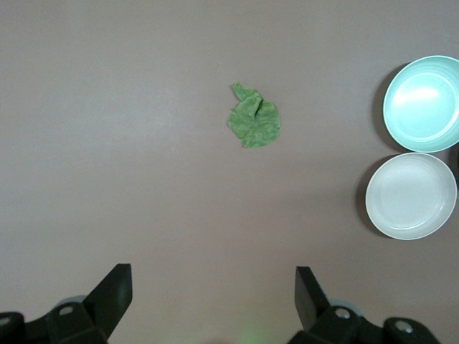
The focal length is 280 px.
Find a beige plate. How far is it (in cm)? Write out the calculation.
Location: (410, 196)
Opposite edges: (411, 153), (411, 239)
Apparent size = 239 − 153 = 86 px
Actual size ≈ 19.8 cm
Depth = focal length × actual size ÷ apparent size = 280 × 19.8 ÷ 86 = 64.5 cm
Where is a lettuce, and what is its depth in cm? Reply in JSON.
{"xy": [254, 118], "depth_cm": 60.6}
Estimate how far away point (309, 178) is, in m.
0.631
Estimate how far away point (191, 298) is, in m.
0.683
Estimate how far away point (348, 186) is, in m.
0.631
